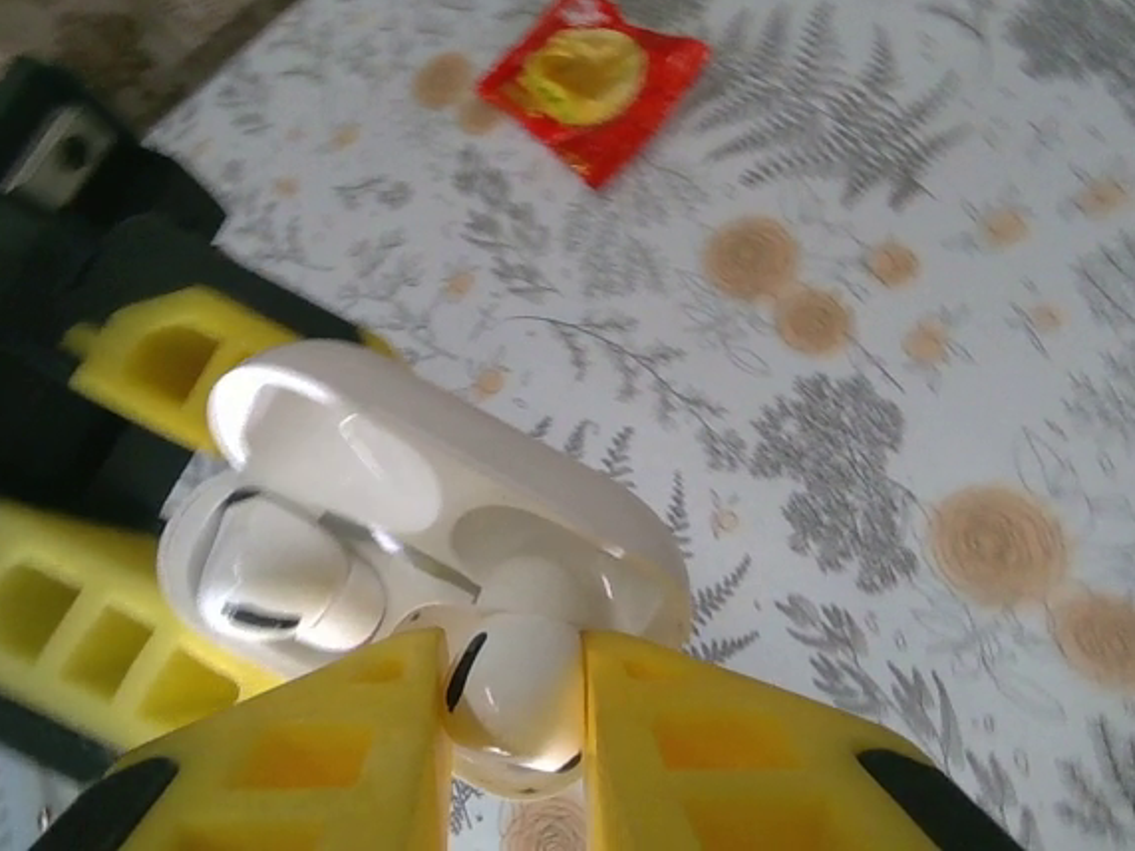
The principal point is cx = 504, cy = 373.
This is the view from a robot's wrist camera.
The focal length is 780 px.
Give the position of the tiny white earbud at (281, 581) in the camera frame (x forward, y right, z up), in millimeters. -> [88, -25, -24]
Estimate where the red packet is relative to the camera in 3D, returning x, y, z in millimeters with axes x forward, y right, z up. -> [389, 42, 145]
